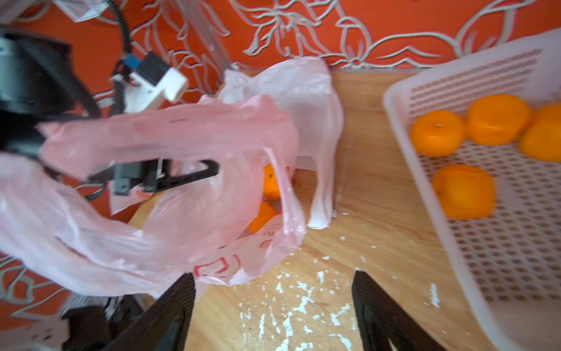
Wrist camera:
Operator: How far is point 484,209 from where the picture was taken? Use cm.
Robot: 26.7
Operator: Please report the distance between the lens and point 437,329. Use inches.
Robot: 10.4
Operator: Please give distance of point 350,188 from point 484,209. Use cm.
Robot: 18.5
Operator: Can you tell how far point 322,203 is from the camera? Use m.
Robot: 0.372
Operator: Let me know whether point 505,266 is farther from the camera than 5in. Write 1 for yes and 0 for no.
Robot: 1
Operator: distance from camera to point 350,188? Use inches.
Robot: 15.5
